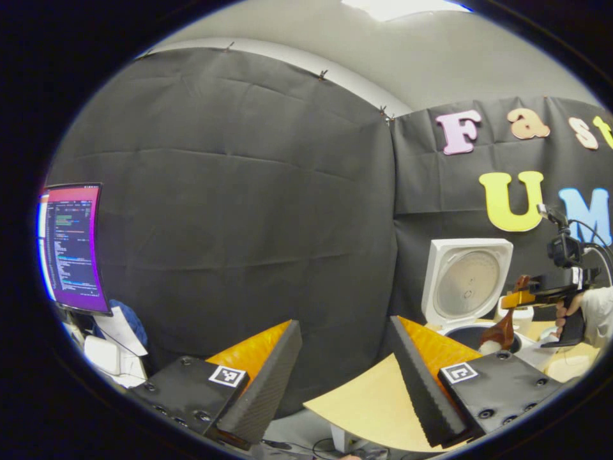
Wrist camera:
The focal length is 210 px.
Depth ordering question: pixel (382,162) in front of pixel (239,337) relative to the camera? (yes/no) No
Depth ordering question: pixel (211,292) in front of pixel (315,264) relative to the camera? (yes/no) Yes
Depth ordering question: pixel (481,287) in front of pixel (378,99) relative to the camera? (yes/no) Yes
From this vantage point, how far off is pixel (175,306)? From where the picture was taken, pixel (175,306) is about 50.5 centimeters away.
